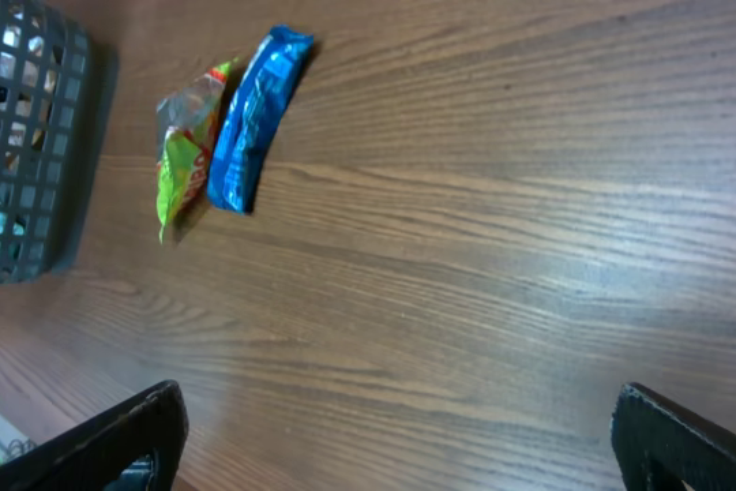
Prompt: Which way, left or right, should the shiny blue packet at (x=259, y=101) be dragged across the image to reach the grey basket at (x=38, y=68)?
Response: left

Prompt: Which horizontal direction in the frame leads the grey basket at (x=38, y=68) to the pale green packet at (x=187, y=111)?
Response: right

